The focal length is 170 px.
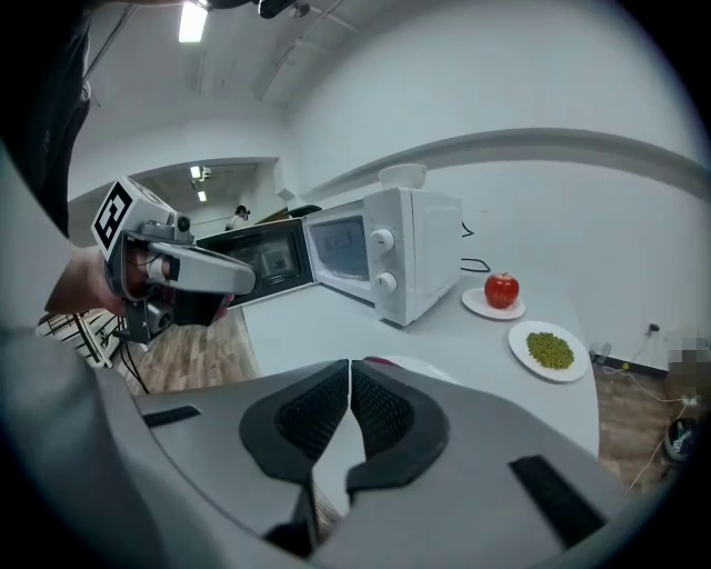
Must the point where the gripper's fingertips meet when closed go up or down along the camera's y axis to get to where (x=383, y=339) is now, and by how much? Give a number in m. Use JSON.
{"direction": "down", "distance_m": 0.058}

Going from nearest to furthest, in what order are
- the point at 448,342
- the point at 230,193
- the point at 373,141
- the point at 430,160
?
the point at 448,342, the point at 430,160, the point at 373,141, the point at 230,193

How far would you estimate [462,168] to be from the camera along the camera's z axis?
94.8 centimetres

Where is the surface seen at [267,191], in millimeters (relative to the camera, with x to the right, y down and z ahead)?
(-1828, -1898, 3132)

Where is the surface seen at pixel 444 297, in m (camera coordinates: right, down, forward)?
(0.241, 0.044, 0.409)

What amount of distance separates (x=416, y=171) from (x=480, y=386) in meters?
0.36

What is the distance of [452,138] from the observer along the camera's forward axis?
82.3 cm

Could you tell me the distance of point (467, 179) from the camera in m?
0.96

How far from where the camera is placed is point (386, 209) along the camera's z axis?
251 mm

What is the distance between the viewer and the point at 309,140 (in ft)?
5.99

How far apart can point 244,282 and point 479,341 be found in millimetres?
353

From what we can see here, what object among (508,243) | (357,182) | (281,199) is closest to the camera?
(508,243)

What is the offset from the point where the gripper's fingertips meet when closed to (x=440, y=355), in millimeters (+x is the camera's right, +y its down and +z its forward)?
(149, 68, 135)

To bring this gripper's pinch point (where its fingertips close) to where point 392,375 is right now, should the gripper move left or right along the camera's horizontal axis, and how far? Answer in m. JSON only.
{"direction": "right", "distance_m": 0.030}

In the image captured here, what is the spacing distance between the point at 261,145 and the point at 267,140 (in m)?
0.12

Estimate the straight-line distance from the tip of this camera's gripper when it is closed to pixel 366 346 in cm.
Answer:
19.9

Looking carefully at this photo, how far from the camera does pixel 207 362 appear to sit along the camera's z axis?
4.058 ft

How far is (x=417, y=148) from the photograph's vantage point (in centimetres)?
103.9

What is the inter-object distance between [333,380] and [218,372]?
172.4 cm

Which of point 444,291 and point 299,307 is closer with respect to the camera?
point 444,291

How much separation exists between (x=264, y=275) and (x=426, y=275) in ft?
1.65

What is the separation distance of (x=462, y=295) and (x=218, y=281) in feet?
1.64

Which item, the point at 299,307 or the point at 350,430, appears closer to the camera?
the point at 350,430

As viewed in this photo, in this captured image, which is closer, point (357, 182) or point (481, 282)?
point (481, 282)

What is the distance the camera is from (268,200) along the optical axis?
3218 mm

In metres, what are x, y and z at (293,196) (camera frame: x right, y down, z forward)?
(-0.949, -1.359, 2.468)

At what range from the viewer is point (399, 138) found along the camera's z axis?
1.07 m
